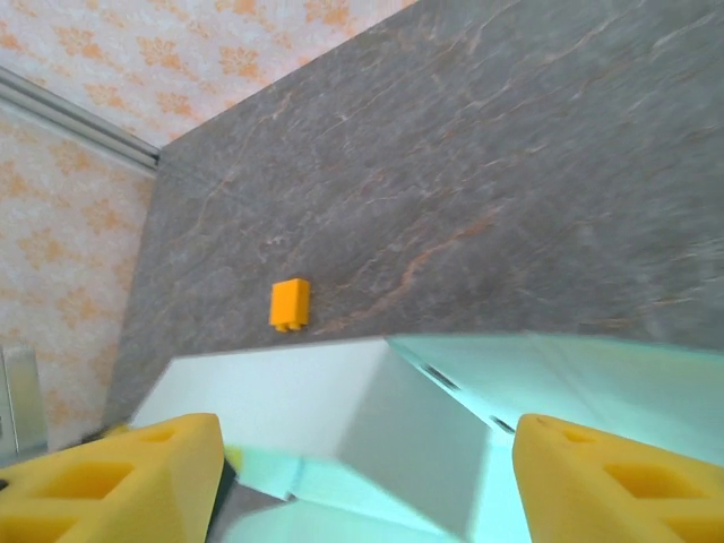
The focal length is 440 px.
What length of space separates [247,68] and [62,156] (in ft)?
1.058

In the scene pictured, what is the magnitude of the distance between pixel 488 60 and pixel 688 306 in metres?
0.234

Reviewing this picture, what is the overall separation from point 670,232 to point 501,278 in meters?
0.097

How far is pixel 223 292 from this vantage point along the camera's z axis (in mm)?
474

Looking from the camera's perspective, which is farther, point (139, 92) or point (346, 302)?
point (139, 92)

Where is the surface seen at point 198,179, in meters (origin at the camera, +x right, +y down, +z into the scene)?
(-0.222, -0.117, 0.581)

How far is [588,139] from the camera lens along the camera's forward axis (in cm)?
28.3

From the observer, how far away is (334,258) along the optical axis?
39.0 centimetres

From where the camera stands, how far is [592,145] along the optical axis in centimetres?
28.1

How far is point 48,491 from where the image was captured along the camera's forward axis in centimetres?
6.4

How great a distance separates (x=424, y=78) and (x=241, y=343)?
29.9 cm

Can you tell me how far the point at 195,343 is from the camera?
47.9 centimetres

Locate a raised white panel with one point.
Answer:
[339,395]

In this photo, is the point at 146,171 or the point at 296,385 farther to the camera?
the point at 146,171

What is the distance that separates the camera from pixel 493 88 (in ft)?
1.115

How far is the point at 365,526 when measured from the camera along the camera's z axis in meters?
0.222

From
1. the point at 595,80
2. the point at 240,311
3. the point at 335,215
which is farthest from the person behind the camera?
the point at 240,311

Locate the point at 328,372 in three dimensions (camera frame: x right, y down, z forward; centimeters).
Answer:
(-1.2, 3.2, 13.5)
